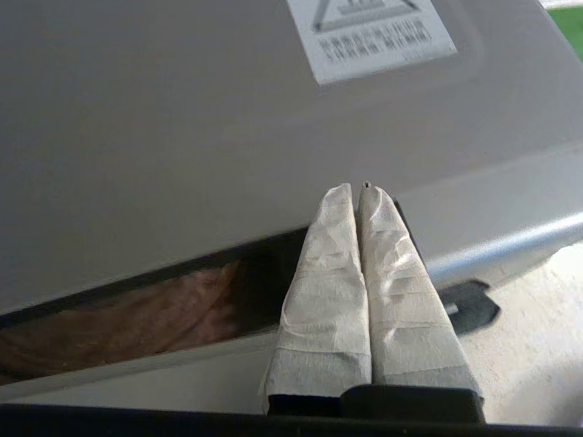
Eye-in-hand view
Prompt: how far is the point at 389,93 from the point at 432,258 in real life
Write numbers in words.
Response: six centimetres

Prompt: Where along the depth axis is the point at 366,115, counting from the camera? Write numbers in words.
Response: thirteen centimetres

Prompt: How far into the scene is the point at 564,79, counting from the camera? Write numbers in words.
Response: thirteen centimetres

Prompt: Work out how far the point at 426,252 is from the point at 366,115. Write numbers in words.
Response: five centimetres

Prompt: Who's closer to the camera, the point at 485,370 or the point at 375,101?
Response: the point at 375,101

